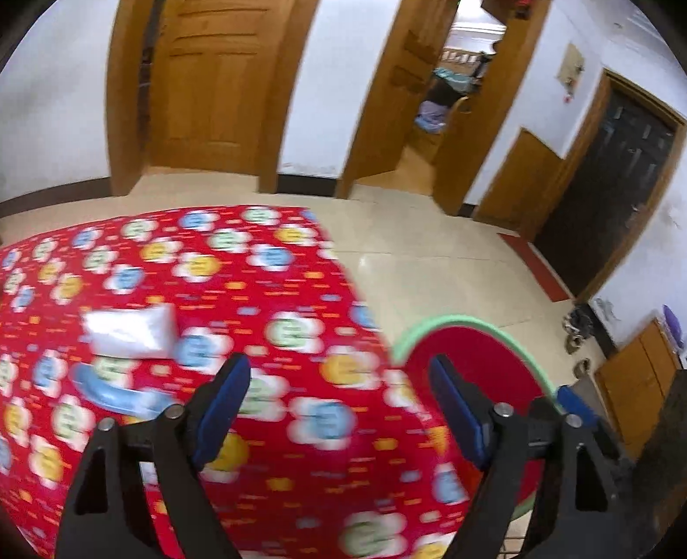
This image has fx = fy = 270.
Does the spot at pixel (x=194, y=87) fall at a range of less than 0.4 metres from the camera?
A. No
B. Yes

A. No

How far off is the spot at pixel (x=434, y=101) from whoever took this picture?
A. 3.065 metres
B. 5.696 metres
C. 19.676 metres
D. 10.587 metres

A. 3.065 metres

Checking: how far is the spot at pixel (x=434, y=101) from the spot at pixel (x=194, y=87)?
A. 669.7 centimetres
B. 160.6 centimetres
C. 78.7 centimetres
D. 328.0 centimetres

D. 328.0 centimetres

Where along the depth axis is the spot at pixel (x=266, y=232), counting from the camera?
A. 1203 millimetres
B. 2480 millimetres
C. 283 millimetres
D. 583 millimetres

C. 283 millimetres

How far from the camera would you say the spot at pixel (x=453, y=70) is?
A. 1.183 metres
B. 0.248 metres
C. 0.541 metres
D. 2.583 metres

D. 2.583 metres

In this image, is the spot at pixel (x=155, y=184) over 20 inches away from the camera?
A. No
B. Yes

B. Yes

